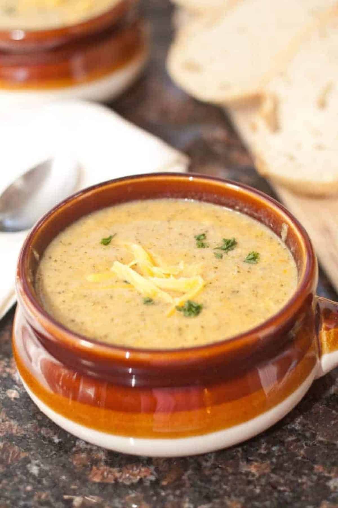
The bowl rim at (171, 353): how long in millimeters? 118 mm
What's the camera depth reading for the bowl rim at (171, 353) in millimeters? 410 mm
